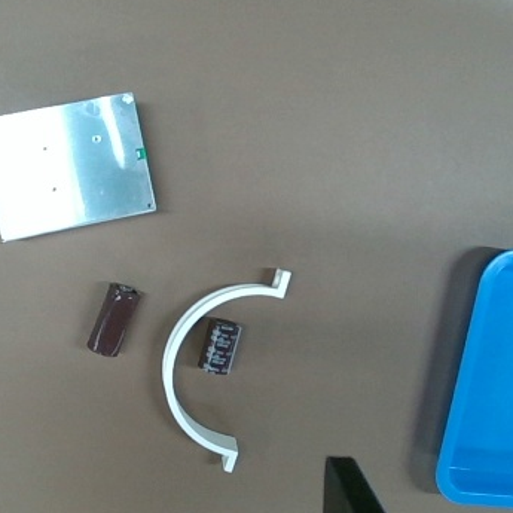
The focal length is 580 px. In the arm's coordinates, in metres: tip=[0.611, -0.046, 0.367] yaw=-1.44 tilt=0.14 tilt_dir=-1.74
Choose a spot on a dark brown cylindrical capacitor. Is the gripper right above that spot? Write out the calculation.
Dark brown cylindrical capacitor: pixel (107, 333)
Going straight down, the gripper lands at: (126, 290)
Offset right in the picture ≈ -0.019 m
Offset up in the picture ≈ -0.038 m
Picture right, in the arm's axes = (cos(yaw), sin(yaw)) = (cos(-1.44), sin(-1.44)) = (0.130, -0.991)
Picture up, in the arm's axes = (-sin(yaw), cos(yaw)) = (0.991, 0.130)
Move = offset right * picture right + offset up * picture up = -0.019 * (0.130, -0.991) + (-0.038) * (0.991, 0.130) = (-0.040, 0.014) m
New position = tip + move = (0.611, -0.046) + (-0.040, 0.014) = (0.571, -0.032) m
Length of the move = sqrt((-0.040)^2 + 0.014^2) = 0.042 m
Lined up (within 0.02 m)? 0.042 >= 0.02, so no
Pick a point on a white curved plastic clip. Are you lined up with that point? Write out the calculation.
White curved plastic clip: pixel (217, 442)
Going straight down, the gripper lands at: (126, 290)
Offset right in the picture ≈ 0.080 m
Offset up in the picture ≈ -0.151 m
Picture right, in the arm's axes = (cos(yaw), sin(yaw)) = (cos(-1.44), sin(-1.44)) = (0.130, -0.991)
Picture up, in the arm's axes = (-sin(yaw), cos(yaw)) = (0.991, 0.130)
Move = offset right * picture right + offset up * picture up = 0.080 * (0.130, -0.991) + (-0.151) * (0.991, 0.130) = (-0.139, -0.099) m
New position = tip + move = (0.611, -0.046) + (-0.139, -0.099) = (0.472, -0.145) m
Length of the move = sqrt((-0.139)^2 + (-0.099)^2) = 0.171 m
Lined up (within 0.02 m)? 0.171 >= 0.02, so no
